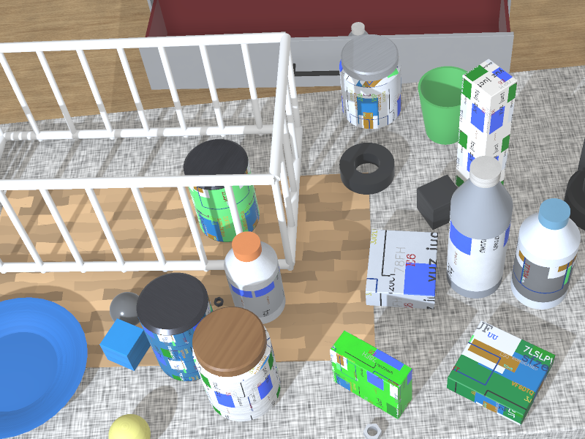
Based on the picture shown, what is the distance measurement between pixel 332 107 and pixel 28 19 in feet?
5.62

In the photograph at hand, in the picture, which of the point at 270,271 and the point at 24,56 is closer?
the point at 270,271

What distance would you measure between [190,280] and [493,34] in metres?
1.28

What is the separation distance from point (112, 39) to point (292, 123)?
0.23 meters

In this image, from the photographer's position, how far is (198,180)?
3.153 ft

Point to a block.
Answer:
(436, 201)

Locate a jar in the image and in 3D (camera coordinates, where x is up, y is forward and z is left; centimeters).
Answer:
(236, 364), at (-13.8, 89.5, 5.3)

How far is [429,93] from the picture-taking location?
1171 millimetres

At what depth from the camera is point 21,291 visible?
1109mm

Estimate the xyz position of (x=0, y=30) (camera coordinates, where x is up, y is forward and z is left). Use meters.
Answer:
(0.538, 2.666, 0.832)

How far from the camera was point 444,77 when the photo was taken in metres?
1.16

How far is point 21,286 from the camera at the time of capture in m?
1.11

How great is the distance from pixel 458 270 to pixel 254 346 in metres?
0.25

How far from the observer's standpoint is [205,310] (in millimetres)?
943

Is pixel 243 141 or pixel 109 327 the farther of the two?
pixel 243 141

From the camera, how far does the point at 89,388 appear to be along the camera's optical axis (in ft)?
3.36

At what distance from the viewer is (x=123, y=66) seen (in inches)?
44.41

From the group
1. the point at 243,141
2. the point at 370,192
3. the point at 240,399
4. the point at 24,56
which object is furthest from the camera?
the point at 24,56

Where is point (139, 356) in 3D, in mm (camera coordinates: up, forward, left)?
(-151, 1030, 168)
